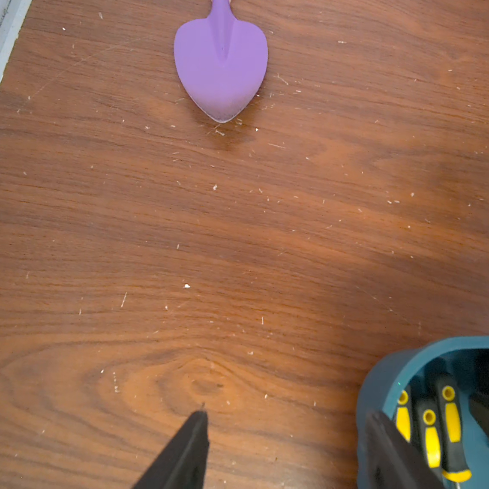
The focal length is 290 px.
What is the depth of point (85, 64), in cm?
22.7
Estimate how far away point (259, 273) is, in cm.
20.7
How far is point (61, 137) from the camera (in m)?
0.213
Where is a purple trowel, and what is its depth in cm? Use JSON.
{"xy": [221, 46], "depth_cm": 23.1}
